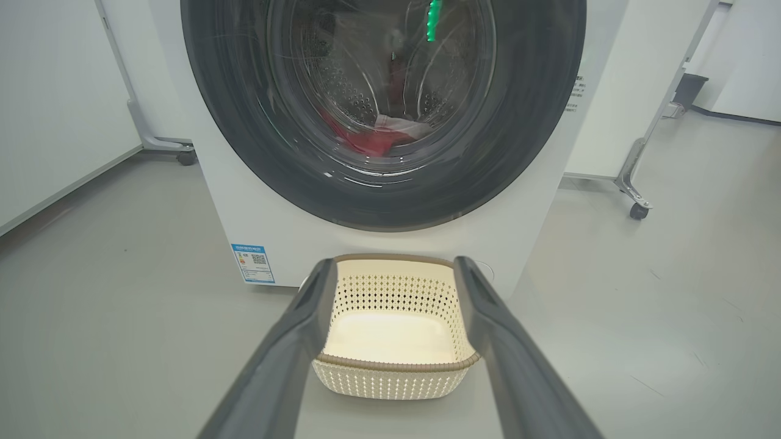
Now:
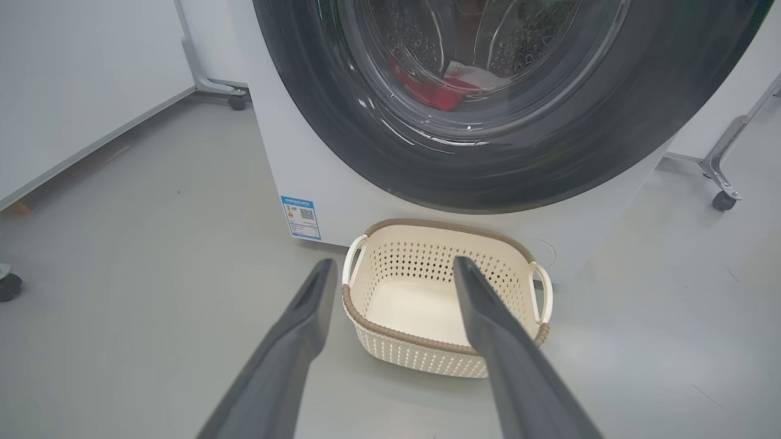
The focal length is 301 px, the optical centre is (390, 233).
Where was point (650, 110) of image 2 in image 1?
[539, 142]
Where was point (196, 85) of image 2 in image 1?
[143, 144]
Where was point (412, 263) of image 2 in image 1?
[366, 296]
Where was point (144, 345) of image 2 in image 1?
[88, 412]
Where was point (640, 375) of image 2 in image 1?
[585, 374]
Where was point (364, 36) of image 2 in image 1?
[299, 96]
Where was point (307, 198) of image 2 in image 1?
[258, 243]
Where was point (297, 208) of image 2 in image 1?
[248, 254]
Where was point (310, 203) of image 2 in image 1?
[261, 248]
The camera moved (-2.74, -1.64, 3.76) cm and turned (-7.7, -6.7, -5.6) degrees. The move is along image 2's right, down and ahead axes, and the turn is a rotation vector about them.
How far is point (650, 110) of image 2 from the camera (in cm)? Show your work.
Same point in image 1: (539, 142)
Lens distortion: too large to triangulate
Depth ≈ 31.3 cm
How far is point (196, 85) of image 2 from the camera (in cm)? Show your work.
Same point in image 1: (143, 144)
Lens distortion: too large to triangulate
Depth ≈ 114.4 cm
